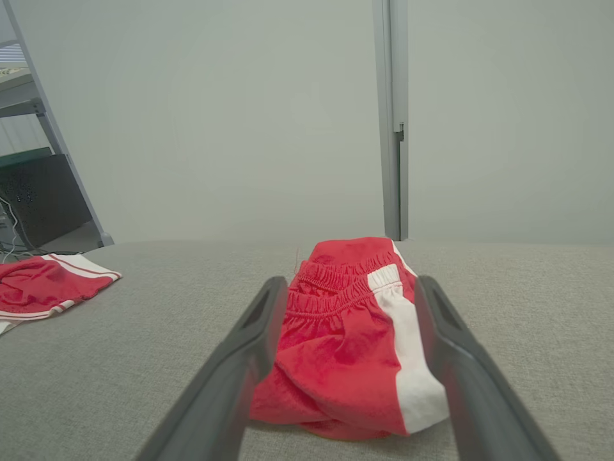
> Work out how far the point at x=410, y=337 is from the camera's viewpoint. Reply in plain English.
The point at x=410, y=337 is at a depth of 172 millimeters.
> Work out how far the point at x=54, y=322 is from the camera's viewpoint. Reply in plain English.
The point at x=54, y=322 is at a depth of 370 millimeters.
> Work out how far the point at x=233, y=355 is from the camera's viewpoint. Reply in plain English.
The point at x=233, y=355 is at a depth of 74 millimeters.
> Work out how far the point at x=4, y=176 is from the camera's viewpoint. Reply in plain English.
The point at x=4, y=176 is at a depth of 1773 millimeters.
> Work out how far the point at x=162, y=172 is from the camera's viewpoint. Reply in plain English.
The point at x=162, y=172 is at a depth of 949 millimeters.
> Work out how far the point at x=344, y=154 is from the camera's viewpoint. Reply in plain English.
The point at x=344, y=154 is at a depth of 738 millimeters.
